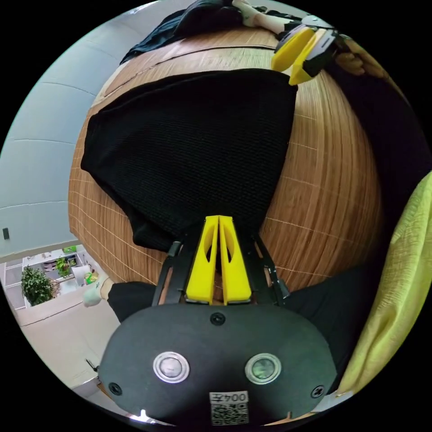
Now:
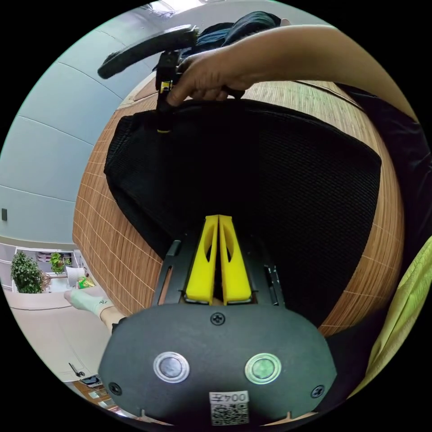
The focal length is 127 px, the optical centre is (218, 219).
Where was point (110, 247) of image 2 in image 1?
[96, 220]
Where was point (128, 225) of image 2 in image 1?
[105, 196]
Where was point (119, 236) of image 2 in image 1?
[101, 208]
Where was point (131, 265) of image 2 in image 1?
[110, 228]
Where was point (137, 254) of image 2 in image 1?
[112, 216]
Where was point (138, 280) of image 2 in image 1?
[115, 238]
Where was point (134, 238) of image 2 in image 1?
[110, 204]
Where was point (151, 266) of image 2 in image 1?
[121, 222]
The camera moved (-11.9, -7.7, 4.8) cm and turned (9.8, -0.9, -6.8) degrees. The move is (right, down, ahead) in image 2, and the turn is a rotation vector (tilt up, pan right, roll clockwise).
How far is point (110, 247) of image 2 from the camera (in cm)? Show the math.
In image 1: (96, 220)
Lens distortion: too large to triangulate
Depth by eye ~ 31.1 cm
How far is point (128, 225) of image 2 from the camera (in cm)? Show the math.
In image 1: (105, 196)
Lens distortion: too large to triangulate
Depth by eye ~ 28.7 cm
